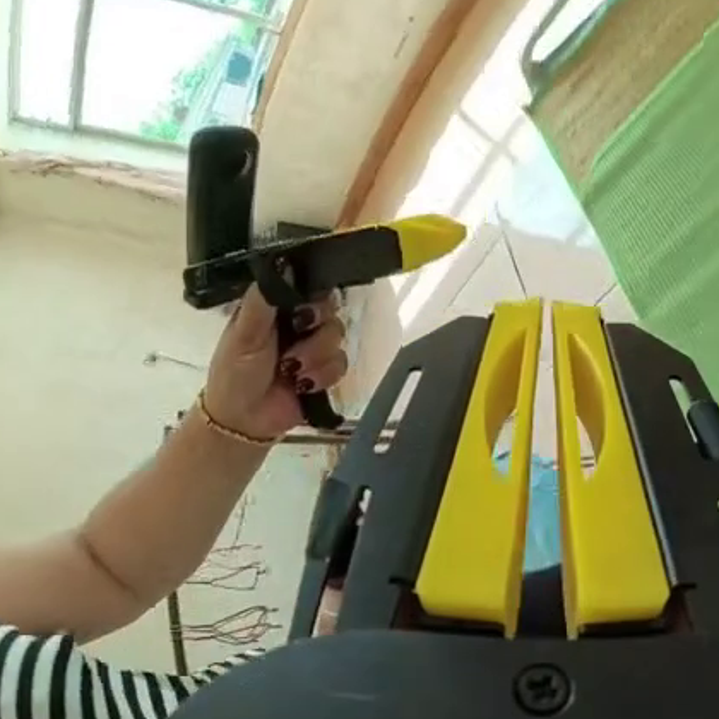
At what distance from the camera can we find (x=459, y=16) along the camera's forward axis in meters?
2.791

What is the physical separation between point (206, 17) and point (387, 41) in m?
1.411

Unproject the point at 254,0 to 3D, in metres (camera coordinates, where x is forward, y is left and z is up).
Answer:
(2.961, 0.970, 2.454)

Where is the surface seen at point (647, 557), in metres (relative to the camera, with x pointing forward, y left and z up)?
(0.057, -0.039, -0.030)

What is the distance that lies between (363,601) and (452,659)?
0.018 metres

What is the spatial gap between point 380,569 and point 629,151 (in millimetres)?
889

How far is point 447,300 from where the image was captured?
8.656 feet

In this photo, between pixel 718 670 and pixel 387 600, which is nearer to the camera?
pixel 718 670

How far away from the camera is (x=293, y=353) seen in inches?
11.89

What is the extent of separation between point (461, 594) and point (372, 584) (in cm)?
1.3

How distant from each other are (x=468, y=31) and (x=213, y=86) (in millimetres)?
2090

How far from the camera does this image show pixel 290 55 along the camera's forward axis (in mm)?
3158

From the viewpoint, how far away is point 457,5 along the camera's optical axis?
272.1 cm

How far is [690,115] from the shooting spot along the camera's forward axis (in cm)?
58.8

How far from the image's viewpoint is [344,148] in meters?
3.854

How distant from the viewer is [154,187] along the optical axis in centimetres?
421.1

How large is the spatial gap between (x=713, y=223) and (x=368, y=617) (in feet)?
2.461

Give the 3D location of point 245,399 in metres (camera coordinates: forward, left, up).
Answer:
(0.328, 0.076, -0.026)

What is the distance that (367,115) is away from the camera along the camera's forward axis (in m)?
3.583
